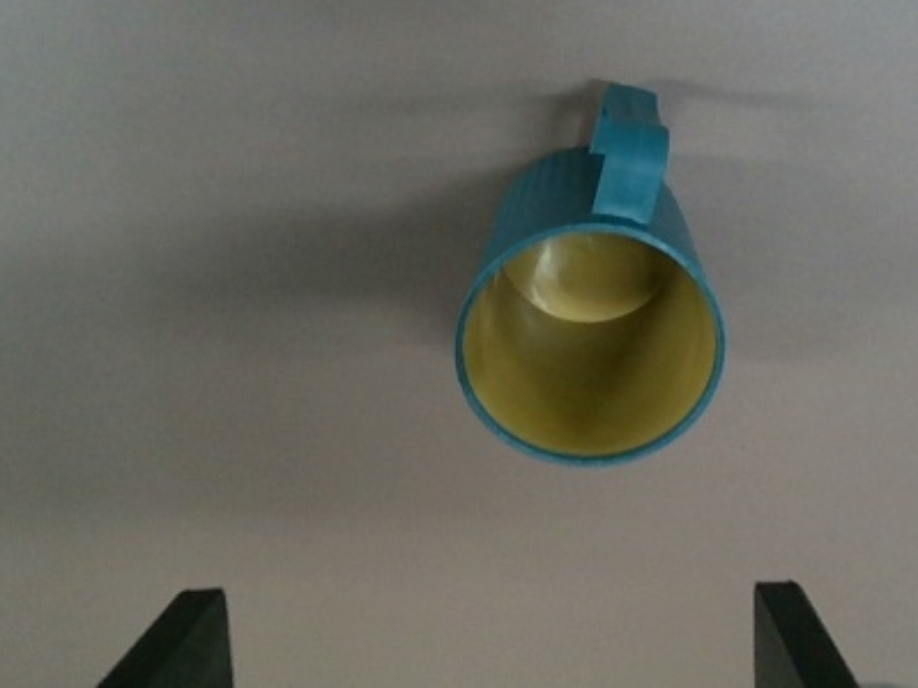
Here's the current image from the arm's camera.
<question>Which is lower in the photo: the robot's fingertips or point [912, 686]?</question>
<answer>point [912, 686]</answer>
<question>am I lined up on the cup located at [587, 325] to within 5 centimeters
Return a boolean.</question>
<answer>true</answer>
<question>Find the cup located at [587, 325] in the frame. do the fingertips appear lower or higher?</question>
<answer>lower</answer>
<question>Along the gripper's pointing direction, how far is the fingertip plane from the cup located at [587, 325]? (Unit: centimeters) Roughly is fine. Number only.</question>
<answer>20</answer>
